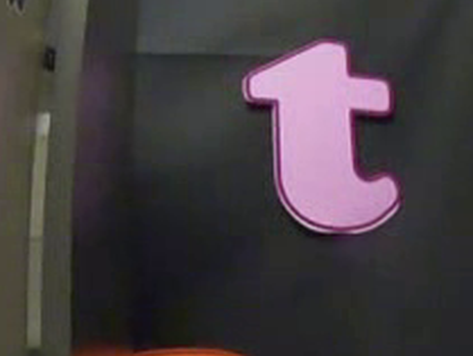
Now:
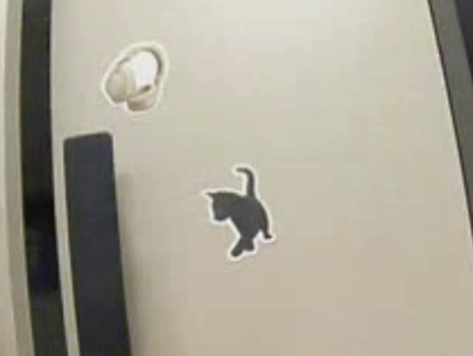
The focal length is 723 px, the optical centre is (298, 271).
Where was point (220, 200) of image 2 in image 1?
out of view
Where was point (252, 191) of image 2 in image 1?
out of view
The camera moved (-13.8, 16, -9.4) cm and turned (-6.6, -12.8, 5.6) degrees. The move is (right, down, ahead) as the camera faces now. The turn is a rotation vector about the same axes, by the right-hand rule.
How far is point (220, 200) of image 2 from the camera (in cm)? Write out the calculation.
Same point in image 1: out of view, so can't triangulate
Depth by eye ≈ 42.8 cm
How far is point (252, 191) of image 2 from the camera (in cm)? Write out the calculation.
Same point in image 1: out of view, so can't triangulate
Depth by eye ≈ 42.7 cm
